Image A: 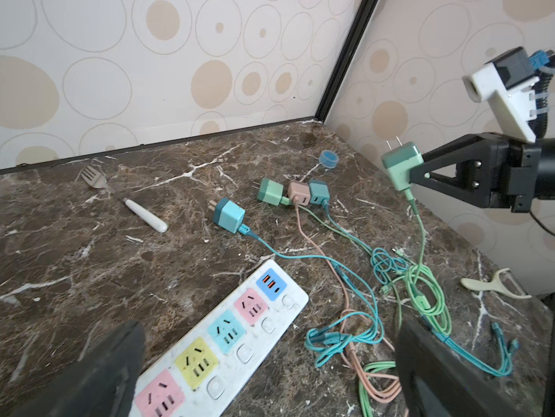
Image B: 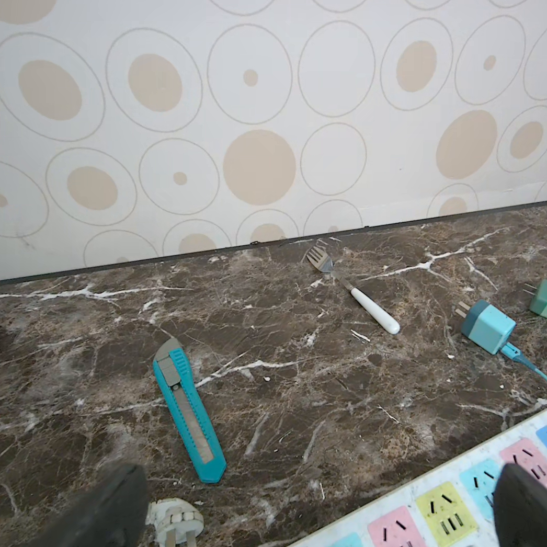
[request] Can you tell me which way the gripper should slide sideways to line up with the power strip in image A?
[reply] Left.
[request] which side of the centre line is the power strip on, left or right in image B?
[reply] Right.
